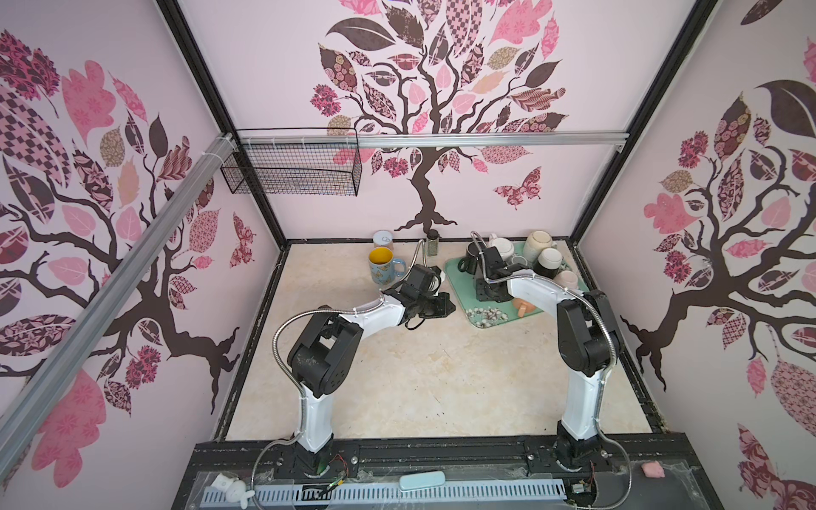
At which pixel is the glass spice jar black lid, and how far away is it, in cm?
(432, 235), 112.9 cm
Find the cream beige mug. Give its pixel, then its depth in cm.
(537, 240), 110.6 cm
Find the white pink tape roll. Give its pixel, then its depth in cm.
(382, 238), 115.9 cm
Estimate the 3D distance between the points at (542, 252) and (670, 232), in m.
0.34
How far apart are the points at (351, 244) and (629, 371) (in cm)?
104.0
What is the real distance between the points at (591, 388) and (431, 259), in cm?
69.4
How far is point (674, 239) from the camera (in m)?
0.81
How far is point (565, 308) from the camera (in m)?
0.54
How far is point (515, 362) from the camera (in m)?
0.92
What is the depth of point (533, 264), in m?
1.12
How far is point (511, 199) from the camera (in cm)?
116.4
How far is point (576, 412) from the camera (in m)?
0.62
